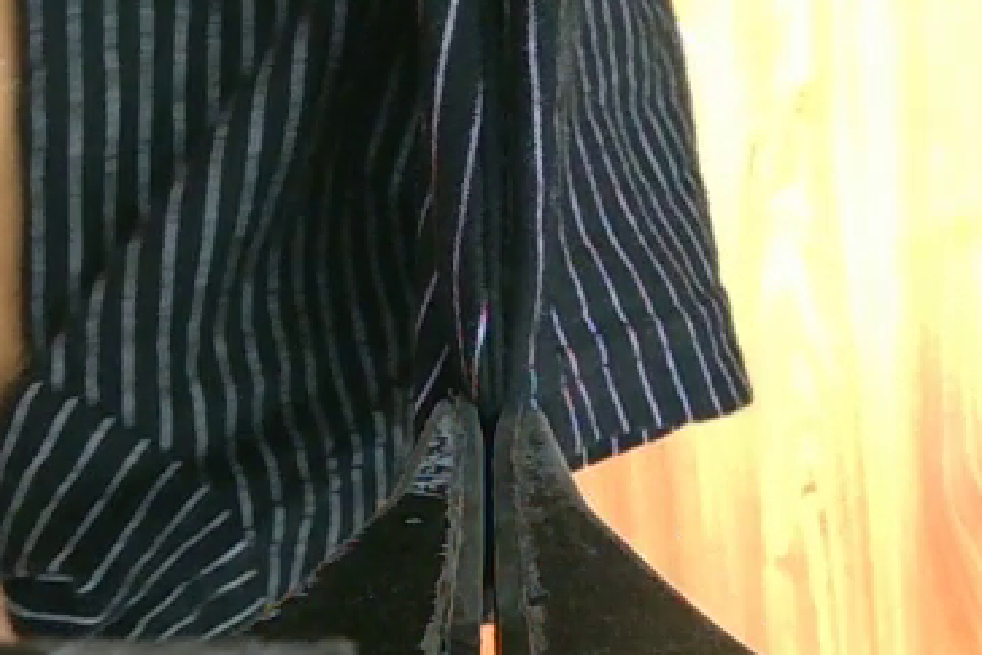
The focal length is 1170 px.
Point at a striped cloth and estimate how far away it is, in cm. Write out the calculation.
Location: (373, 219)
Endpoints: (20, 136), (691, 136)
Apparent span = 691 - 20 = 671 px
Physical span ≈ 11.4 cm
Depth = focal length · physical span / apparent span = 1170 · 11.4 / 671 = 19.9 cm
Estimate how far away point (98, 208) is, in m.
0.170
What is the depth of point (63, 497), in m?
0.172
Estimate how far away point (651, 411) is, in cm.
21.8
